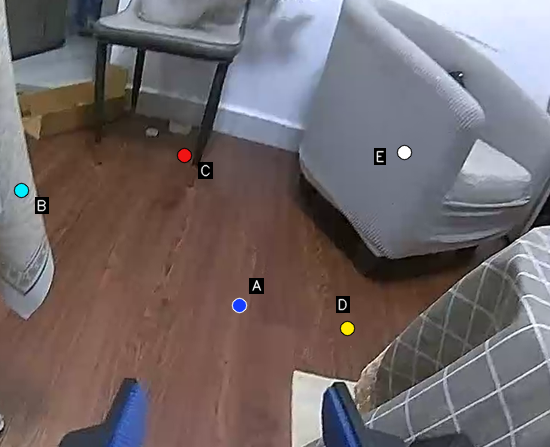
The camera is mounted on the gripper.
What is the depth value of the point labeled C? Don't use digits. one hundred fifty-one centimetres
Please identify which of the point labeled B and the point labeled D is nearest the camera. the point labeled B
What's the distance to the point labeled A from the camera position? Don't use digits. one hundred centimetres
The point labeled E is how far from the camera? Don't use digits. one hundred five centimetres
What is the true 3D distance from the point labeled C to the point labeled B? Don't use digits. one hundred fourteen centimetres
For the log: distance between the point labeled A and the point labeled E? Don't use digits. fifty-two centimetres
